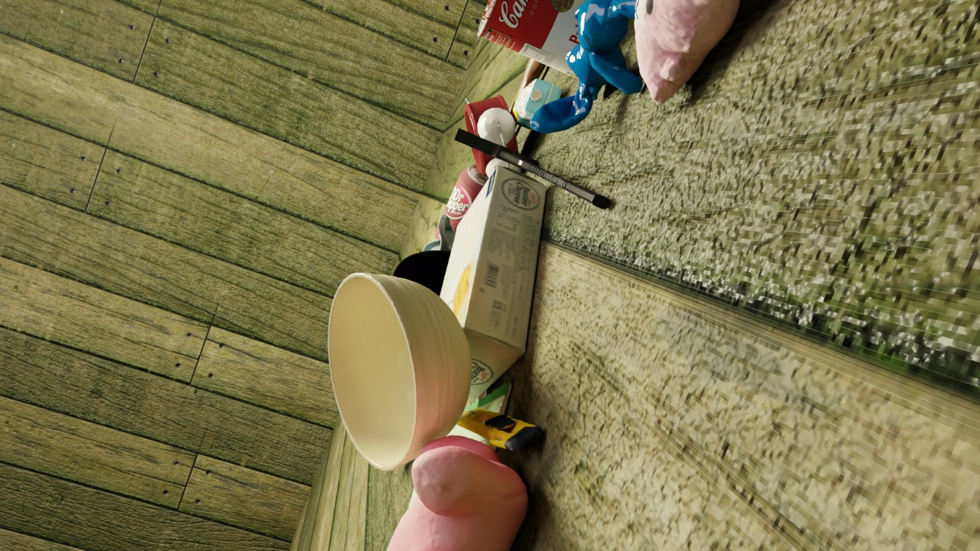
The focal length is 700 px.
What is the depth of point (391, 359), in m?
0.512
